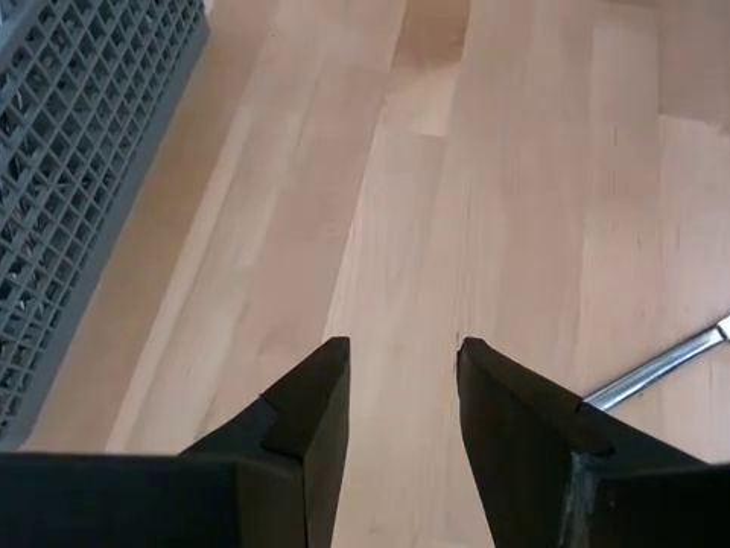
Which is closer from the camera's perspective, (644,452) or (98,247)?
(644,452)

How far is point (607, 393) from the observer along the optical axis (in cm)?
26.9

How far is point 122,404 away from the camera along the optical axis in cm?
25.2

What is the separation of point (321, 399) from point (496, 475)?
0.104ft

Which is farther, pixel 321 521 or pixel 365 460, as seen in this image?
pixel 365 460

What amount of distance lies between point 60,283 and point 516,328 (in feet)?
0.804

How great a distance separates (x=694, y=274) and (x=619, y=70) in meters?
0.159

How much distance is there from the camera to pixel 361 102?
1.105 ft

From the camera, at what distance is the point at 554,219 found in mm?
311

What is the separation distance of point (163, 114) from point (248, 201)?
0.082m

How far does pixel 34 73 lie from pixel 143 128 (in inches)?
3.80

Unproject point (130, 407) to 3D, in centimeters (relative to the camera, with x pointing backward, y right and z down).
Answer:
(-25.2, -12.4, 7.0)

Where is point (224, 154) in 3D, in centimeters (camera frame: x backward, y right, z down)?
(-31.4, -9.1, -7.7)

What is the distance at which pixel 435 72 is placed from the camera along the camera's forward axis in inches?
13.81

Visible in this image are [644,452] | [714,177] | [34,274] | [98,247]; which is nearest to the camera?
[644,452]

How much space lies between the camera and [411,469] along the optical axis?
25.0cm

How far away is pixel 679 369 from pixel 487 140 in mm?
177

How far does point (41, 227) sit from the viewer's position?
8.87 inches

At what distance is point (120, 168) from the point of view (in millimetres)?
275

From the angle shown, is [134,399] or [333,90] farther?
[333,90]

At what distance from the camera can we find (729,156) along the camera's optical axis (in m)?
0.338

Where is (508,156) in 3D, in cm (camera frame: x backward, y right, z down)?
(-32.7, 9.4, -7.7)

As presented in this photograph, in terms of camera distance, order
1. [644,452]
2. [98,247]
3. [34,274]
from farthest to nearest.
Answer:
[98,247] → [34,274] → [644,452]
